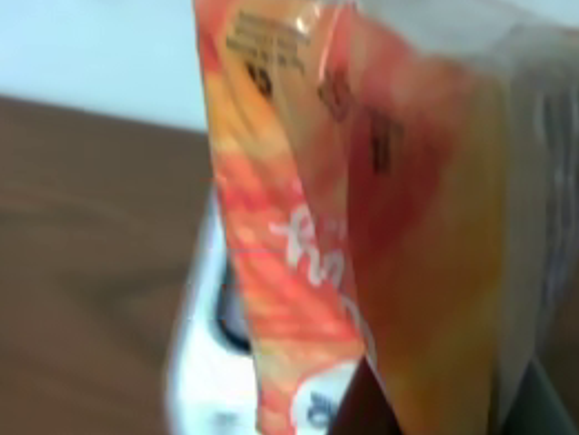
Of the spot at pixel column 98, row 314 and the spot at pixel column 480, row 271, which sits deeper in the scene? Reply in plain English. I'd go with the spot at pixel column 98, row 314.
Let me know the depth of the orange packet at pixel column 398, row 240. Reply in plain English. 6.9 cm, roughly.
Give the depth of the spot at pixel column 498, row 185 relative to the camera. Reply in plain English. 6.2 cm, roughly.
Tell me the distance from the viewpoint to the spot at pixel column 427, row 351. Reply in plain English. The depth is 7.1 cm.
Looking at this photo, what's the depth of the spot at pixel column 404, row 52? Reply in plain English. About 6.8 cm from the camera.
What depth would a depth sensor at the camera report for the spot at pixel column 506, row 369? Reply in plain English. Its depth is about 7.2 cm.
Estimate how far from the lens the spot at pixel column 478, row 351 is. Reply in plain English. I'd say 7.0 cm.
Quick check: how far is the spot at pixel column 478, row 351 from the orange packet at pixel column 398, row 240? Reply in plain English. About 1.3 cm.
